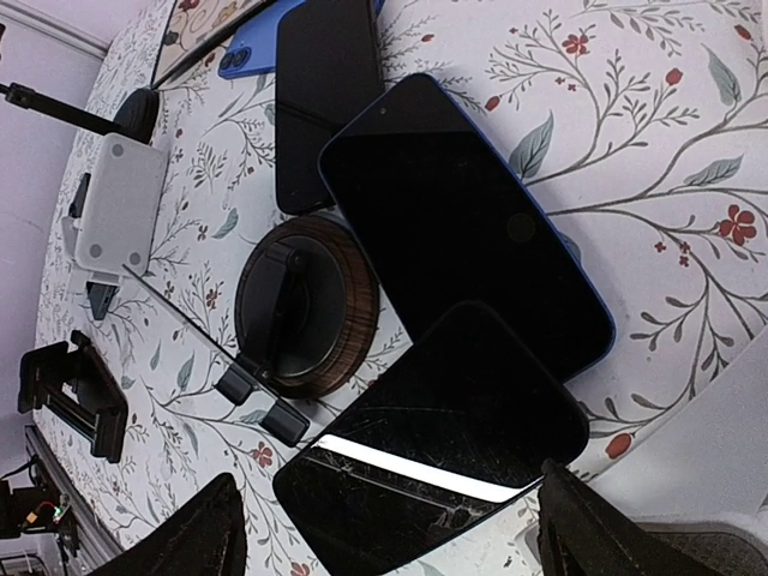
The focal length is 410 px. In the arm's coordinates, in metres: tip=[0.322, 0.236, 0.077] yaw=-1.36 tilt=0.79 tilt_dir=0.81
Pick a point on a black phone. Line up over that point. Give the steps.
Black phone: at (451, 435)
Going straight down, the gripper lands at: (466, 450)
Error right in the image ≈ -0.005 m
Error up in the image ≈ 0.006 m
Image right, in the arm's axes = (cos(yaw), sin(yaw)) = (cos(-1.36), sin(-1.36)) = (0.209, -0.978)
Image up, in the arm's axes = (-sin(yaw), cos(yaw)) = (0.978, 0.209)
Move = error right × image right + error up × image up = -0.005 × (0.209, -0.978) + 0.006 × (0.978, 0.209) = (0.005, 0.006) m
Goal = tip + move = (0.322, 0.236) + (0.005, 0.006) = (0.327, 0.242) m
Length of the move = √(0.005² + 0.006²) = 0.008 m
Lined up before the move (within 0.02 m)? 0.008 < 0.02, so yes
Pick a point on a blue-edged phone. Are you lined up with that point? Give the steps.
Blue-edged phone: at (252, 53)
Going straight down, the gripper lands at: (466, 450)
Error right in the image ≈ -0.143 m
Error up in the image ≈ 0.256 m
Image right, in the arm's axes = (cos(yaw), sin(yaw)) = (cos(-1.36), sin(-1.36)) = (0.209, -0.978)
Image up, in the arm's axes = (-sin(yaw), cos(yaw)) = (0.978, 0.209)
Move = error right × image right + error up × image up = -0.143 × (0.209, -0.978) + 0.256 × (0.978, 0.209) = (0.220, 0.193) m
Goal = tip + move = (0.322, 0.236) + (0.220, 0.193) = (0.542, 0.429) m
Length of the move = √(0.220² + 0.193²) = 0.293 m
Lined up (within 0.02 m)? 0.293 ≥ 0.02, so no
